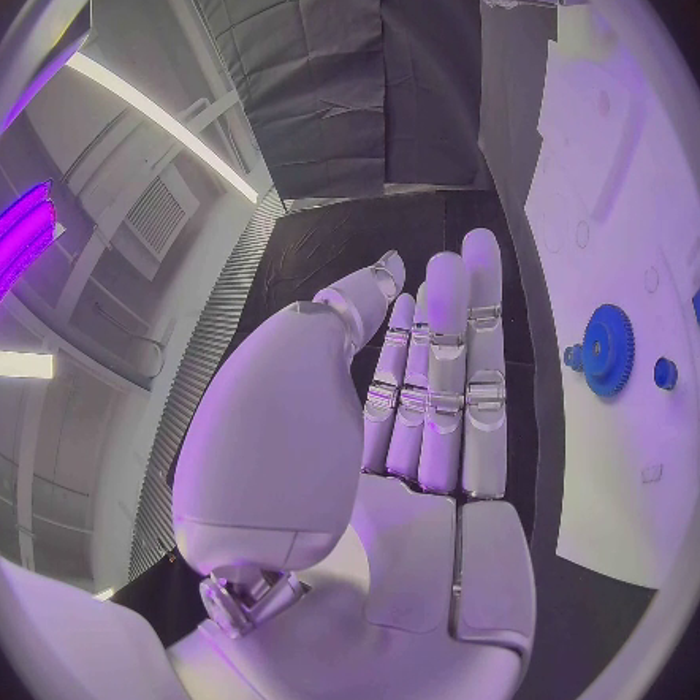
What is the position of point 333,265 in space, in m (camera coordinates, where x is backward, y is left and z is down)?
(-0.990, 0.077, -0.321)

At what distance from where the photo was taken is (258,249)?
130.6 cm

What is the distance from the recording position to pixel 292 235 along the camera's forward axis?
1200 mm

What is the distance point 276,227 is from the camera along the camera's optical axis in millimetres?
1301

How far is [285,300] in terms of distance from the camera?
1.000 m

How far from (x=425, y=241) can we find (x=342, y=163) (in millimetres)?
571

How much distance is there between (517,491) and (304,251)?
1.233 metres

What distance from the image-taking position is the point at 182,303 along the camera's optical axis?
1.308m

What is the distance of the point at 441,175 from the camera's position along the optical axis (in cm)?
91.8

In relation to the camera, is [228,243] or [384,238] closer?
[384,238]

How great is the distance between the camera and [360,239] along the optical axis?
99.9 centimetres

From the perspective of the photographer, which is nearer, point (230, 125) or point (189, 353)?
point (189, 353)

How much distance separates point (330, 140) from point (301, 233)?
45.3 cm

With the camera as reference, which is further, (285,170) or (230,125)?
(230,125)

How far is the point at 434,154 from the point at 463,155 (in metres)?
0.140

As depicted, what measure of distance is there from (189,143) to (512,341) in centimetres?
192.1

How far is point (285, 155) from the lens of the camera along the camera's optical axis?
1.013 metres

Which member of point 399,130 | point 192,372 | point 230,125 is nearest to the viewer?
point 399,130

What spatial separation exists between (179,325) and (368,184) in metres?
1.454

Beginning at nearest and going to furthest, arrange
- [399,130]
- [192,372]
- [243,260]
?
[399,130] < [192,372] < [243,260]

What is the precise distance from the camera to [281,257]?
1.151 meters

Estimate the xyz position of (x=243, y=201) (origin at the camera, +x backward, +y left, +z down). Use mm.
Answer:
(-1709, 1002, -1124)

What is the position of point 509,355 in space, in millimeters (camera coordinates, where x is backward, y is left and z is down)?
(-626, -544, 15)
